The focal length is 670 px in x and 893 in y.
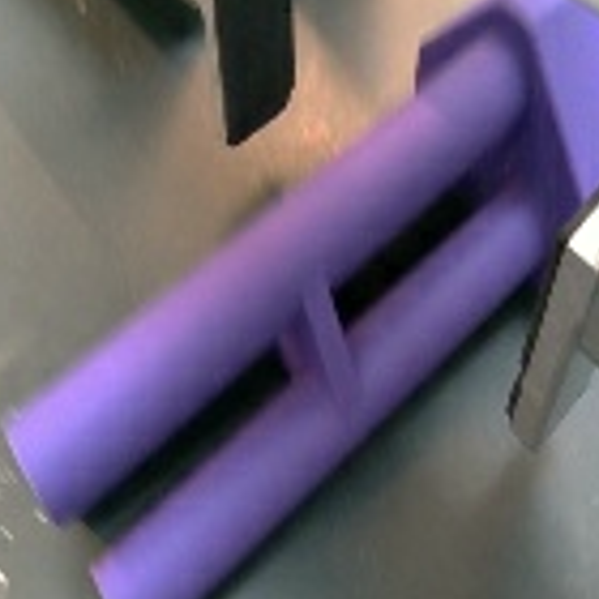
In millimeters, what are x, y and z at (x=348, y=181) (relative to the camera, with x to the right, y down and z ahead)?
(9, -16, 125)

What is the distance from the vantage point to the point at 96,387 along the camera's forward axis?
0.109 m

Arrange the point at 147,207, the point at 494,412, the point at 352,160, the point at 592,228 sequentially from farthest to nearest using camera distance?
1. the point at 147,207
2. the point at 494,412
3. the point at 352,160
4. the point at 592,228

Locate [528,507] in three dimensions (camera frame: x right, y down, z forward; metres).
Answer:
(0.048, 0.033, 0.137)

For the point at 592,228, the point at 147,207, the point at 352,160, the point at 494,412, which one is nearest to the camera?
the point at 592,228

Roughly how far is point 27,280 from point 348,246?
8.9 centimetres

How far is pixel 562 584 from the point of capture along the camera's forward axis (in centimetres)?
12.9

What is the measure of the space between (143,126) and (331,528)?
0.105 meters

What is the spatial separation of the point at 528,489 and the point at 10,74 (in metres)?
0.170

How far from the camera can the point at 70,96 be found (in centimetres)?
20.1

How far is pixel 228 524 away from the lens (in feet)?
0.403

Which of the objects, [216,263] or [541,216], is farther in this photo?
[541,216]

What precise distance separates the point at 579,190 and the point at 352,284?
0.055 meters

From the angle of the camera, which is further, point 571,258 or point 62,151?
point 62,151

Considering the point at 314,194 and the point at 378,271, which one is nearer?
the point at 314,194

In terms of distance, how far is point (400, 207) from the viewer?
128 millimetres

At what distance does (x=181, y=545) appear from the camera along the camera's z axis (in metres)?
0.120

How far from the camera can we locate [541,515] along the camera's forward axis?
0.136 m

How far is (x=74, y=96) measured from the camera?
201 millimetres

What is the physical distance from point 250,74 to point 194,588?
0.097 m

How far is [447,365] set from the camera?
0.505 ft

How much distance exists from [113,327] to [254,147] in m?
0.055

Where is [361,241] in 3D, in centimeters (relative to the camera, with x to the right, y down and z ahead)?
(1.2, -0.8, 12.5)
